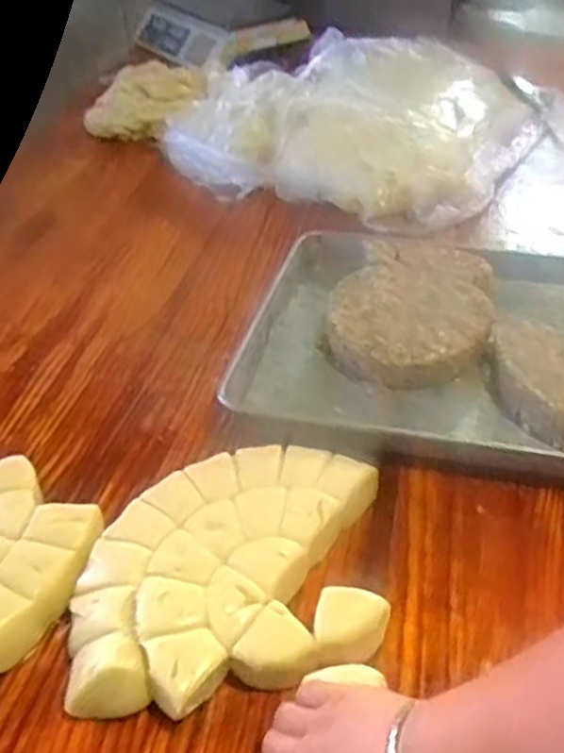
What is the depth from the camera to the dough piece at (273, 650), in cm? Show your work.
Opposite edges: (242, 682), (302, 624)
Actual span across the view ≈ 6.6 cm
Apparent span = √((302 - 242)² + (682 - 624)²) = 83 px
Focal length ≈ 740 px
Depth = focal length · actual span / apparent span = 740 · 6.6 / 83 = 58.8 cm
